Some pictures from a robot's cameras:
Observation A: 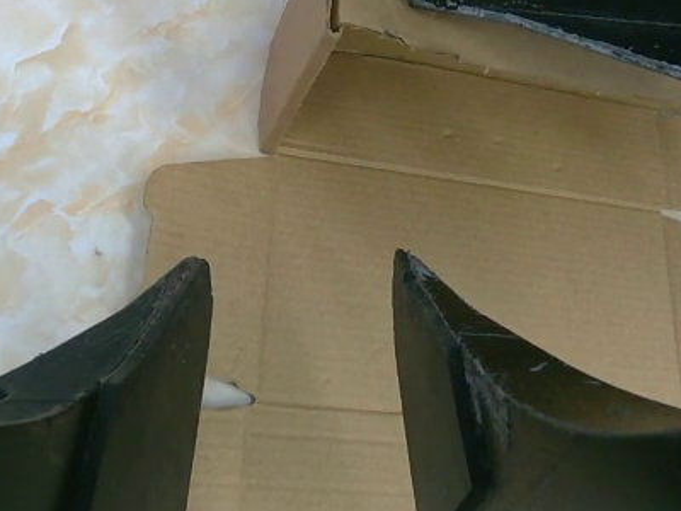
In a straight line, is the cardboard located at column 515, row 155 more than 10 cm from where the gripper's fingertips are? Yes.
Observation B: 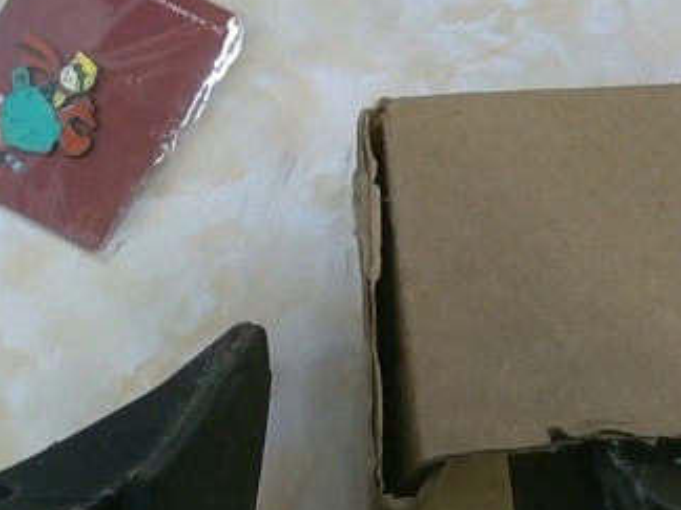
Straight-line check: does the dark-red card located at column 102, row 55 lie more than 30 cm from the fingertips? No.
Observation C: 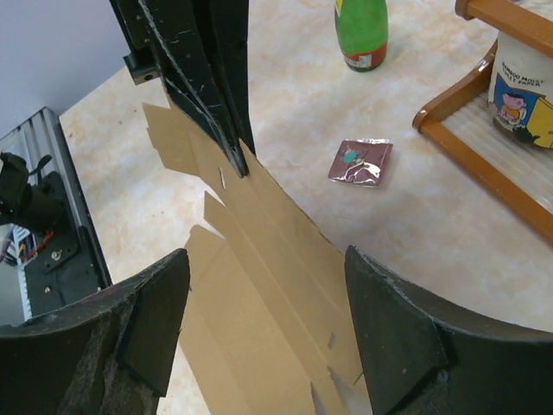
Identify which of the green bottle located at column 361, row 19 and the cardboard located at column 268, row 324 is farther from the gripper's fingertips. The green bottle.
